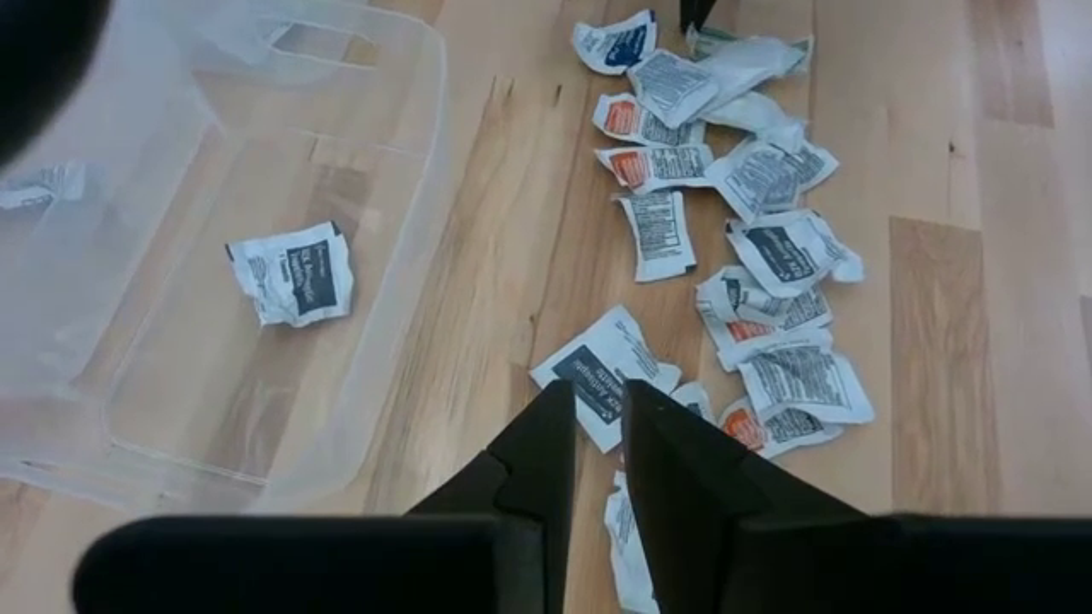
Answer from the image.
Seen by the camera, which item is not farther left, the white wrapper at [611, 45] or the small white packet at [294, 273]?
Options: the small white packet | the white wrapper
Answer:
the white wrapper
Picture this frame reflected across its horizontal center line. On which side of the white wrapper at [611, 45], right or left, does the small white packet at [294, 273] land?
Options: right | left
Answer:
left
